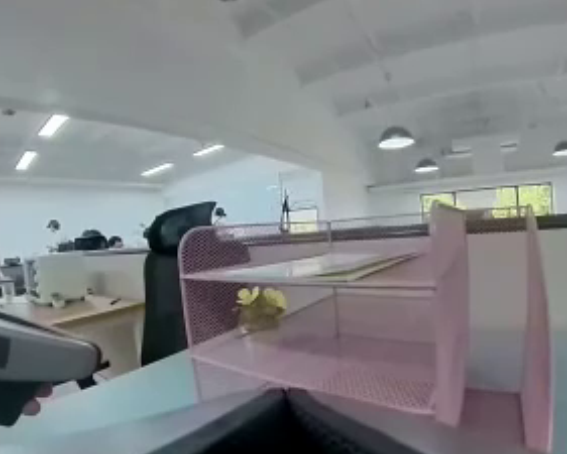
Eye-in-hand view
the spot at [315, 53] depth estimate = 394.3 cm
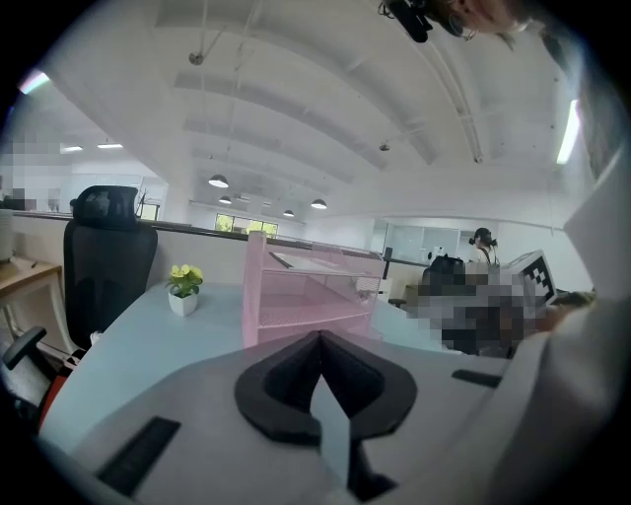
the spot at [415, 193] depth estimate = 319.4 cm
